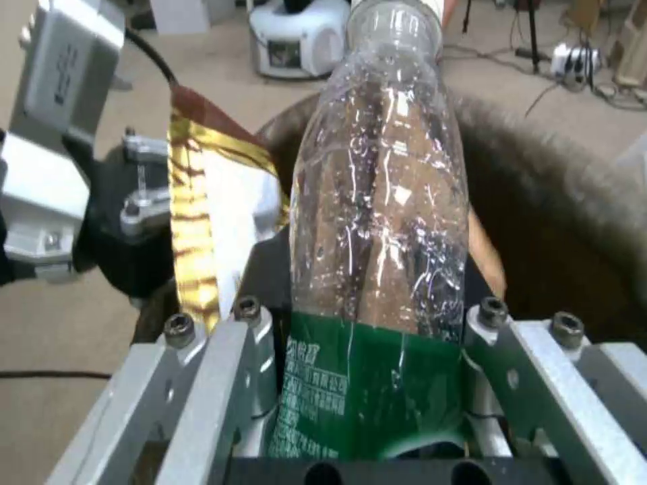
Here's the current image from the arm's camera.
Depth difference? the spot at <158, 19> vs. the spot at <33, 310>. Round it.

Approximately 168 centimetres.

Checking: how far is the spot at <46, 292> from my camera right now? Round it.

Approximately 69 centimetres.

Which object lies further away from the lens, the spot at <216, 35> or the spot at <289, 26>?

The spot at <216, 35>.

the depth at the spot at <601, 94>? Round it.

Approximately 146 centimetres.

